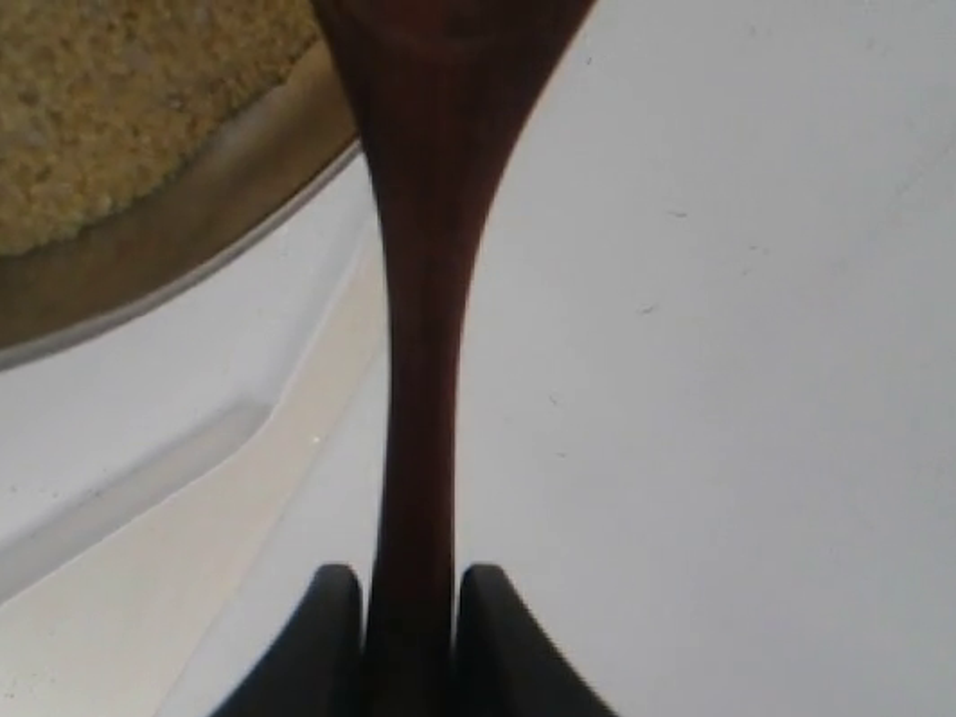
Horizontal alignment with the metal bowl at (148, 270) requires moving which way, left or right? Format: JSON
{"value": "left"}
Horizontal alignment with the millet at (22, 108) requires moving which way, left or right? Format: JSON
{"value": "left"}
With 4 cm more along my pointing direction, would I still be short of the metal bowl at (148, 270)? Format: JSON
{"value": false}
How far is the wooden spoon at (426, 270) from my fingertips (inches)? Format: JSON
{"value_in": 1.9}
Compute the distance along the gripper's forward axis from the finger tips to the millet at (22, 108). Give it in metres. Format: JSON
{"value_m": 0.007}
